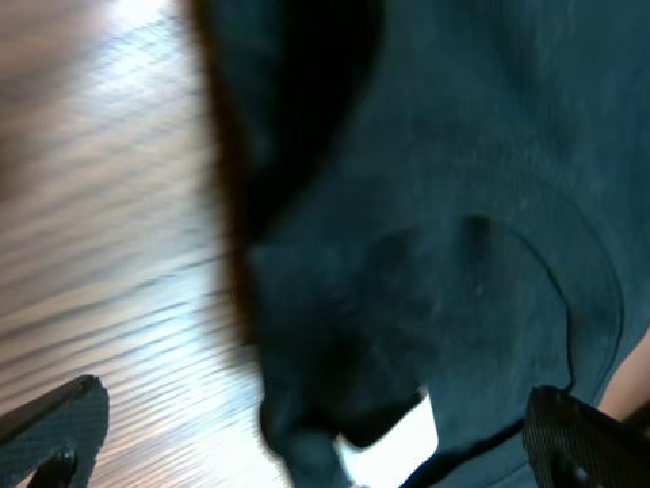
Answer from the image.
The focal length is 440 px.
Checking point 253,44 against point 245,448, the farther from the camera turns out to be point 245,448.
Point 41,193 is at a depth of 0.117 meters.
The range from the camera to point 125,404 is 0.157 meters.
